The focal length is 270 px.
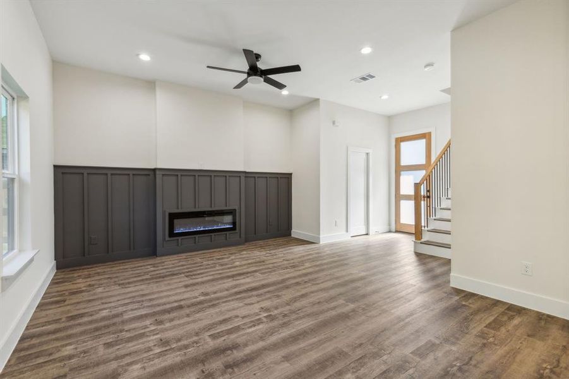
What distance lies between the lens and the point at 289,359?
195 centimetres

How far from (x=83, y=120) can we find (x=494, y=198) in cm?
598

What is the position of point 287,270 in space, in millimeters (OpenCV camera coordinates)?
(38, 1217, 4027)

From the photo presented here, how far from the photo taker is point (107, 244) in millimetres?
4613

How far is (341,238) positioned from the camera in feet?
20.7

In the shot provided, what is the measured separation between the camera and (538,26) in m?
2.69

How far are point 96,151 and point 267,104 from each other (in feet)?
12.0

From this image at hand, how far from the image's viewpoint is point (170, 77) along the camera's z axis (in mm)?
4816

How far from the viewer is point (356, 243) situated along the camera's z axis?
19.5ft

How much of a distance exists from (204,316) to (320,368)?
4.19ft

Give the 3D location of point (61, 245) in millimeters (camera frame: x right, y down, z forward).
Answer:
(-3505, 879, 4223)

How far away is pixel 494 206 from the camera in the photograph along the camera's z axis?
2996 mm

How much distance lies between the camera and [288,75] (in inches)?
187

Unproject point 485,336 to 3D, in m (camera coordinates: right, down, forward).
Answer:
(1.67, 1.22, 2.23)

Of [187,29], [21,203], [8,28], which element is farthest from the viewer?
[187,29]

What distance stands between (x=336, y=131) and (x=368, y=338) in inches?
192

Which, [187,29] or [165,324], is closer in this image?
[165,324]

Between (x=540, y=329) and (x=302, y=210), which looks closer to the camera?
(x=540, y=329)

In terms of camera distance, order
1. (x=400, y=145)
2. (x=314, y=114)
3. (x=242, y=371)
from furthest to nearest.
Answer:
1. (x=400, y=145)
2. (x=314, y=114)
3. (x=242, y=371)

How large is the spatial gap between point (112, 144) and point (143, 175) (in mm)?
707

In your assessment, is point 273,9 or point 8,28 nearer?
point 8,28

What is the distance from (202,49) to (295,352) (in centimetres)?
391

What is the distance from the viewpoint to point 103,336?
7.45ft
